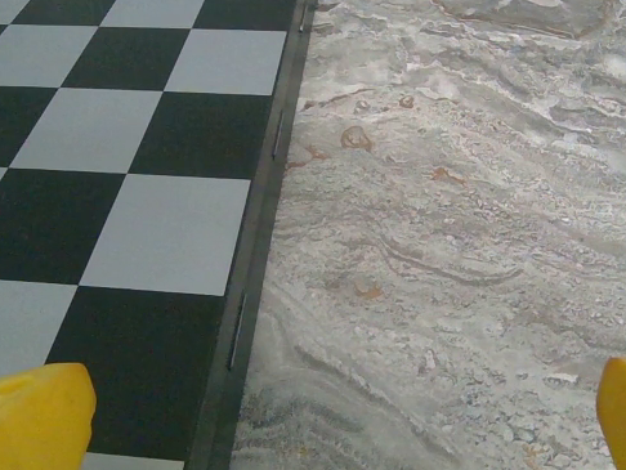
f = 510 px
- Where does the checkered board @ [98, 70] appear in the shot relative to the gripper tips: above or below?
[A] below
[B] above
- B
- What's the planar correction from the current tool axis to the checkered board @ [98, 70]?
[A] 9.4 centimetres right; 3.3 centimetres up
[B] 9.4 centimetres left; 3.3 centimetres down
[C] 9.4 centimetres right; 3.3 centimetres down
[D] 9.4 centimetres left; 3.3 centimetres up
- D
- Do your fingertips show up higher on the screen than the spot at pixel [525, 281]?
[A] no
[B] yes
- A
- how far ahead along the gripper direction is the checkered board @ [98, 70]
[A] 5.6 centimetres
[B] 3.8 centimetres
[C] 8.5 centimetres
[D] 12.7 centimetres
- D
